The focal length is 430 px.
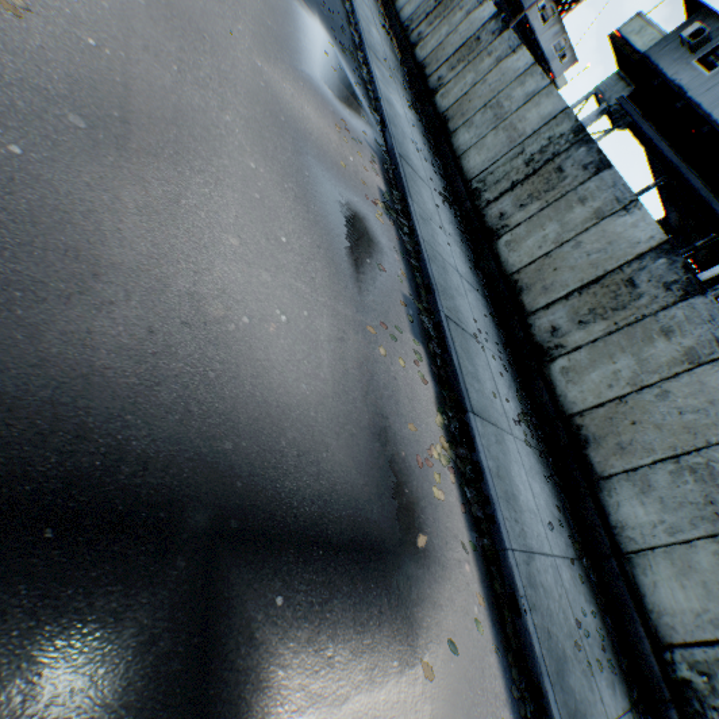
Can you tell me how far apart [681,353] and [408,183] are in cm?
609

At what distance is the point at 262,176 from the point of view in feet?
16.7

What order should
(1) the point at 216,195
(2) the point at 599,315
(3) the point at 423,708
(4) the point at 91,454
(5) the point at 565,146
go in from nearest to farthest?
(4) the point at 91,454, (3) the point at 423,708, (1) the point at 216,195, (2) the point at 599,315, (5) the point at 565,146

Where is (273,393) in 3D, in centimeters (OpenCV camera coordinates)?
(-71, 29, 357)

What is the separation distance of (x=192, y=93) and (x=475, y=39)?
13.6 metres

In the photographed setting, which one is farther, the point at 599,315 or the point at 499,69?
the point at 499,69

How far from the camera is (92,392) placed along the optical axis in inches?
97.1

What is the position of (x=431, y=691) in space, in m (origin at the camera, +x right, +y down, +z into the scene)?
(0.57, 2.63, 3.38)

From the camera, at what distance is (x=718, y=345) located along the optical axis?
272 inches

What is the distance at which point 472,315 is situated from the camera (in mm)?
8456

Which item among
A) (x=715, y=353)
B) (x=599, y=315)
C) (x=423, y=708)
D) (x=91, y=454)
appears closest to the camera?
(x=91, y=454)

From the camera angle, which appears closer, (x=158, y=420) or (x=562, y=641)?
(x=158, y=420)

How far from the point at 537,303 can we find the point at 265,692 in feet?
28.8

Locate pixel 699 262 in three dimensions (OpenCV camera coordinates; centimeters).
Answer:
(1524, -432, 1939)

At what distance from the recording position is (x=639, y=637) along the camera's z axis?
245 inches

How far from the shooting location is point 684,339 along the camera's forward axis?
7.25m

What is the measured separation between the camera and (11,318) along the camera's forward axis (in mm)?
2327

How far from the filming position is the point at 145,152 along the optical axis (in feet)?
12.3

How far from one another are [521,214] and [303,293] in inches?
314

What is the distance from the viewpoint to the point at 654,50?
45.4 feet

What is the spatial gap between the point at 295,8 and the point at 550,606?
12.1 metres

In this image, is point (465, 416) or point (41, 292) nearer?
point (41, 292)

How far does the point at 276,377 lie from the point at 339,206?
369cm
